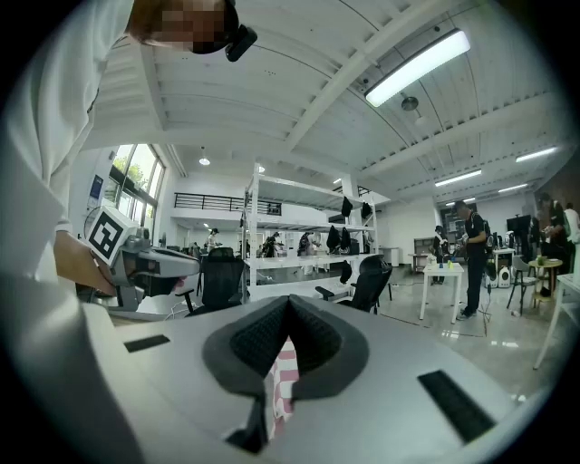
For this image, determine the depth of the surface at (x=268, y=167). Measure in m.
5.68 metres

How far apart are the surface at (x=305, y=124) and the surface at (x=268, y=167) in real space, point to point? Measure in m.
4.56 metres

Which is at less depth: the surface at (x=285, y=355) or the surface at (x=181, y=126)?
the surface at (x=285, y=355)

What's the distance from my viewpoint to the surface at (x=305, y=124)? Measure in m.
1.50 metres

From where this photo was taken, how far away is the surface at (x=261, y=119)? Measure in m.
1.54 metres

